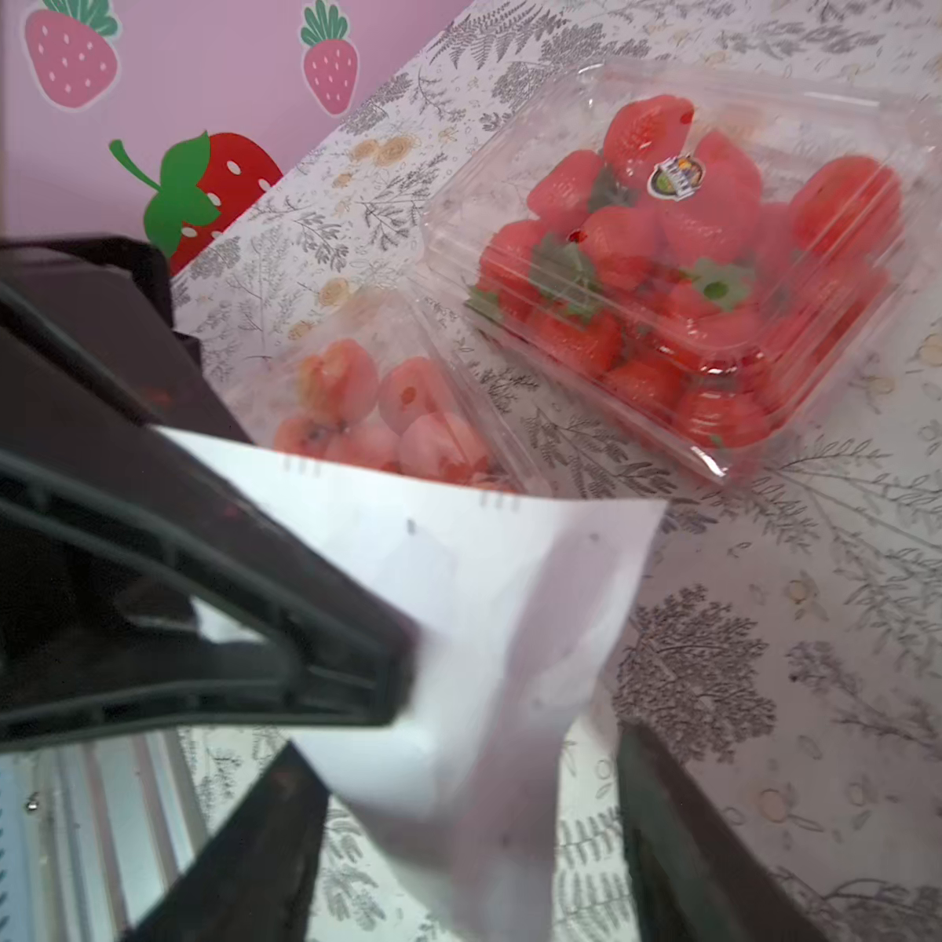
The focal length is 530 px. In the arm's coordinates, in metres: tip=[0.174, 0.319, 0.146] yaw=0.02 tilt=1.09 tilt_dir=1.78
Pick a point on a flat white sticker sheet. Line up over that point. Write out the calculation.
Flat white sticker sheet: at (499, 588)
Spot straight below the gripper: (472, 762)
Offset right in the image ≈ 0.018 m
Offset up in the image ≈ 0.013 m
Image right, in the arm's axes = (cos(yaw), sin(yaw)) = (cos(0.02), sin(0.02)) = (1.000, 0.020)
Image up, in the arm's axes = (-sin(yaw), cos(yaw)) = (-0.020, 1.000)
Move = offset right × image right + offset up × image up = 0.018 × (1.000, 0.020) + 0.013 × (-0.020, 1.000) = (0.018, 0.013) m
Goal = tip + move = (0.174, 0.319) + (0.018, 0.013) = (0.192, 0.332) m
Length of the move = √(0.018² + 0.013²) = 0.022 m
Lined up already (within 0.02 m)? 0.022 ≥ 0.02, so no
